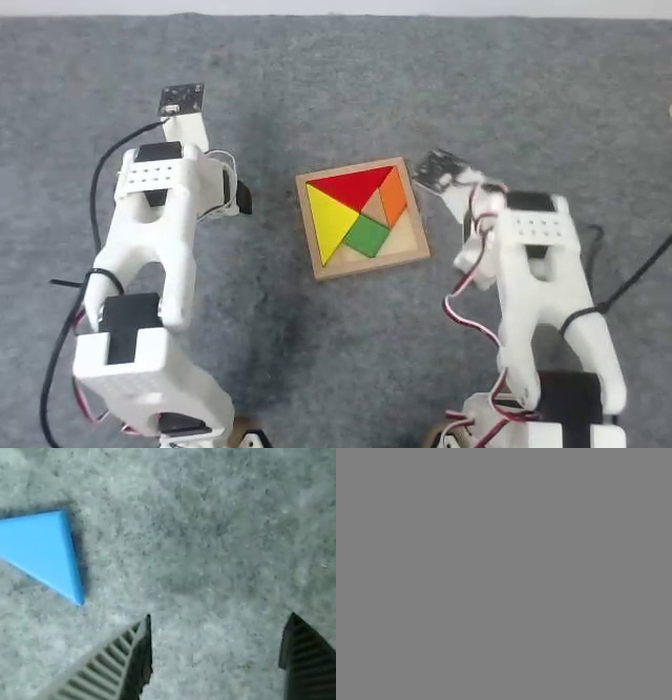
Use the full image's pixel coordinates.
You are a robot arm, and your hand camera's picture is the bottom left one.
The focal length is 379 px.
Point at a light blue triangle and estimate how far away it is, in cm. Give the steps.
Position in the image: (34, 546)
Endpoints: (19, 568), (53, 511)
Apparent span = √((53 - 19)² + (568 - 511)²) = 66 px
Real span ≈ 2.3 cm
Distance from the camera = focal length × real span / apparent span = 379 × 2.3 / 66 = 13.2 cm
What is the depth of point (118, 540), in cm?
13.2
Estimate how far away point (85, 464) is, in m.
0.127
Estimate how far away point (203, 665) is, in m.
0.144
